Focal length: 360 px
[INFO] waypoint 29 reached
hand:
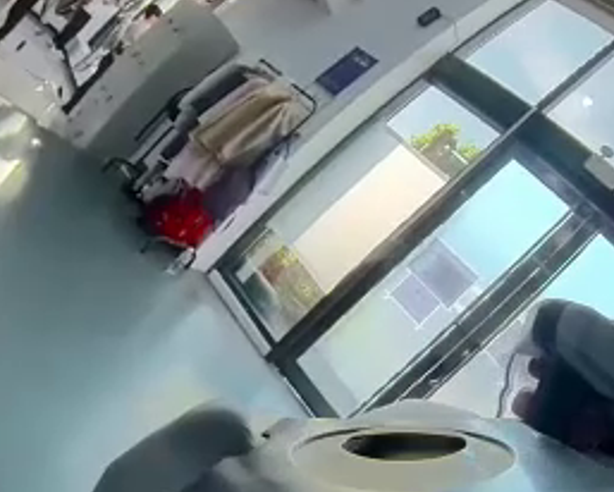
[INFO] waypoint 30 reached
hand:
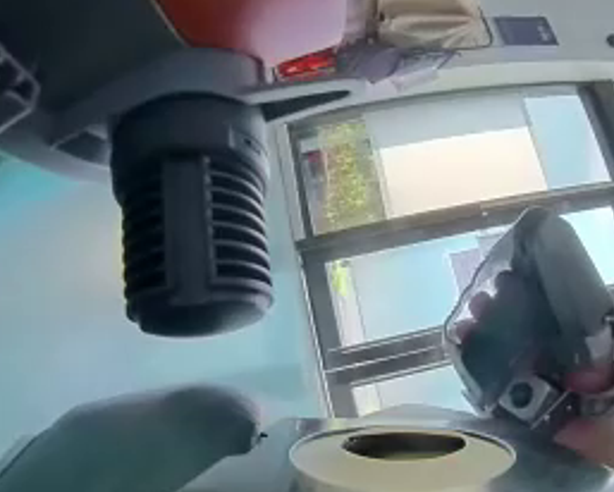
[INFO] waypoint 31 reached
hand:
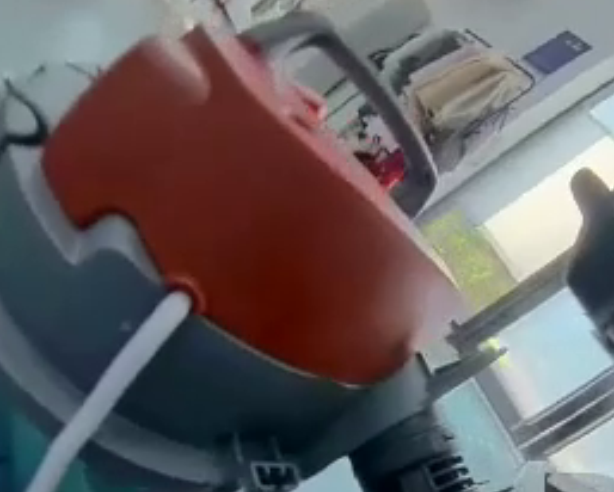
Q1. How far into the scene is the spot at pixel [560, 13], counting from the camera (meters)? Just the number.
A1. 2.21

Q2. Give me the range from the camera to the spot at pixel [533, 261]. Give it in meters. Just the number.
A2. 2.03

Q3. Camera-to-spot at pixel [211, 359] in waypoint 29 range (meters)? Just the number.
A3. 2.05

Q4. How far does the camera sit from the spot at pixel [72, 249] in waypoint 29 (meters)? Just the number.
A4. 1.87

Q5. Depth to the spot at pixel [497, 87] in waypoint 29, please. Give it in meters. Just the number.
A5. 2.49

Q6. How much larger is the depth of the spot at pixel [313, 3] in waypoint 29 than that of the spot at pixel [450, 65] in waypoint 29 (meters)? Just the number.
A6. 0.54

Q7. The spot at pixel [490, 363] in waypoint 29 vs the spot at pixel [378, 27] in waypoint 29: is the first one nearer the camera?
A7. Yes

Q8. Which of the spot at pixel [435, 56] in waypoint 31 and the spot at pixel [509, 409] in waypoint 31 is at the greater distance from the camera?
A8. spot at pixel [435, 56] in waypoint 31

